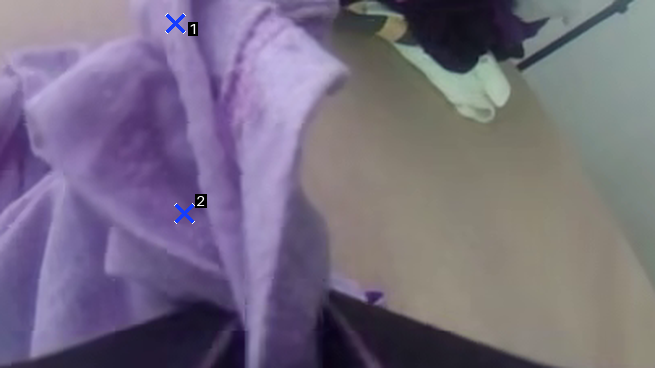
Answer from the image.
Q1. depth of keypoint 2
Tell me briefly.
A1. Somewhere near 10.4 cm.

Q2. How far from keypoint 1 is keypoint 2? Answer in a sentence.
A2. It comes to 3.6 cm.

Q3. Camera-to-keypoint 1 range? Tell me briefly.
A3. Roughly 9.9 cm.

